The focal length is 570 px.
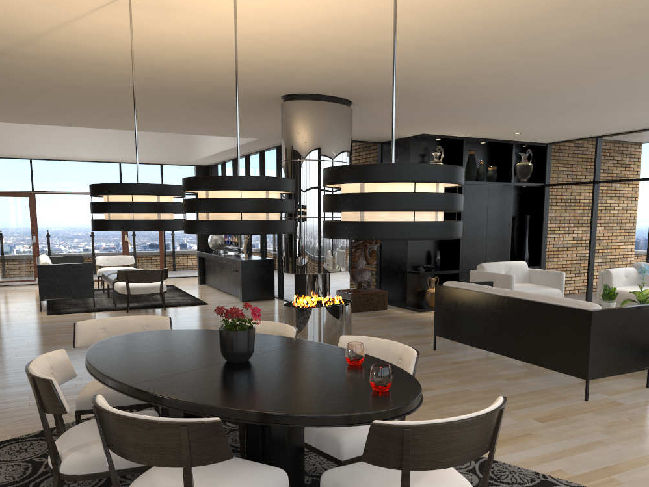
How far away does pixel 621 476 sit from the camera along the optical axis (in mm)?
3223

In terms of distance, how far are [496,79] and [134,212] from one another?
368 cm

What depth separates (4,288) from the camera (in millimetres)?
12064

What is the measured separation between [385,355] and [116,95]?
173 inches

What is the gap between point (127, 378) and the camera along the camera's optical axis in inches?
101

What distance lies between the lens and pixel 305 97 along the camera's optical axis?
6.03 m

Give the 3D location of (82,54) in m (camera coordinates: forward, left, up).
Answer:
(4.61, 1.87, 1.45)

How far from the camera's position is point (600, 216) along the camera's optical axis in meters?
9.09

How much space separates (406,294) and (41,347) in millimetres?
5351

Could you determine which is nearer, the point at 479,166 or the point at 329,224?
the point at 329,224

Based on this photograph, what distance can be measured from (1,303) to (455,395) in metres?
8.44

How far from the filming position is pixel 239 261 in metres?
10.1

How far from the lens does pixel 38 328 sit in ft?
25.3

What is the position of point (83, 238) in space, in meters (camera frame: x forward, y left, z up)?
(14.88, 6.21, 0.12)

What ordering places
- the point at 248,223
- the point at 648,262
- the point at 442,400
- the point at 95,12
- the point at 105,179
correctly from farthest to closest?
the point at 105,179 > the point at 648,262 > the point at 442,400 > the point at 95,12 > the point at 248,223

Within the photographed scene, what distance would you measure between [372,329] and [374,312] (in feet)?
4.52

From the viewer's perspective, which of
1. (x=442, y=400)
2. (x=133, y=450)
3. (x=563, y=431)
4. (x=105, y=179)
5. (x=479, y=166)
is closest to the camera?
(x=133, y=450)

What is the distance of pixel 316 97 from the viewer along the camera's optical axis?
6049 millimetres

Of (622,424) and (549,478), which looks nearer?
(549,478)

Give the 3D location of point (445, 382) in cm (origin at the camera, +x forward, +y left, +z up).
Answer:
(512, -110, -126)

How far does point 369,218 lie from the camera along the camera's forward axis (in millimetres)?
2074

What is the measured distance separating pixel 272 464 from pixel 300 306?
3.59 meters

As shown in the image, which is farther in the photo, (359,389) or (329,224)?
(359,389)
